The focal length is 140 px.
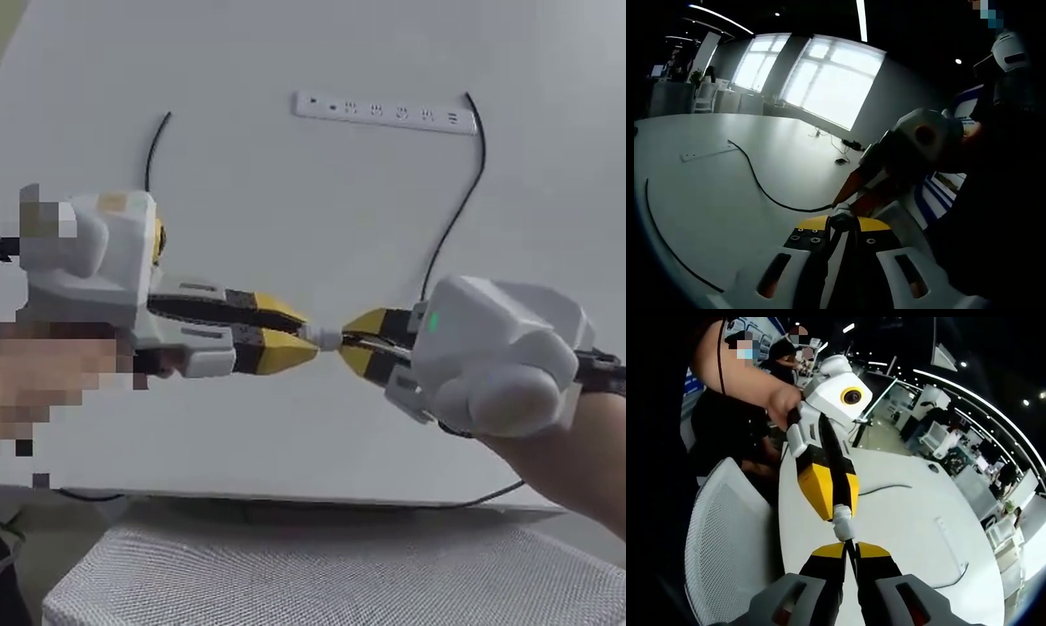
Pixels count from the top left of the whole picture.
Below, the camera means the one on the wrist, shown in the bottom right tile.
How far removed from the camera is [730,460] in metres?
0.197

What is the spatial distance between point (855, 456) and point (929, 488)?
43.8 centimetres

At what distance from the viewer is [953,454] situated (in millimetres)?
2110

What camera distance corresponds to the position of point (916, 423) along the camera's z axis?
3052 millimetres

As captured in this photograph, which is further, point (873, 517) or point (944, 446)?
point (944, 446)

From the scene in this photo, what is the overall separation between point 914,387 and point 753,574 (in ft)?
19.508

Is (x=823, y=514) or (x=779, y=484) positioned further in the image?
(x=779, y=484)

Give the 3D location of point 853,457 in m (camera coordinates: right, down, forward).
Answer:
(0.030, -0.088, 0.592)

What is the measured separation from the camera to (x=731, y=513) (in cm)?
19.5

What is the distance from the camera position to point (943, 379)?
2762 millimetres

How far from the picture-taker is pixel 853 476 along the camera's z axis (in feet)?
0.474

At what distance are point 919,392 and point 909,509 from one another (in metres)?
5.503

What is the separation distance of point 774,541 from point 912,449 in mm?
3543

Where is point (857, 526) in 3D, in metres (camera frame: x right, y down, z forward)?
(0.029, 0.136, 0.358)

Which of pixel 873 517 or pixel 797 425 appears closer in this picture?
pixel 797 425

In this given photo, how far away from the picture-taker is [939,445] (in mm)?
2164

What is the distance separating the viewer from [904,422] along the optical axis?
3.687 metres
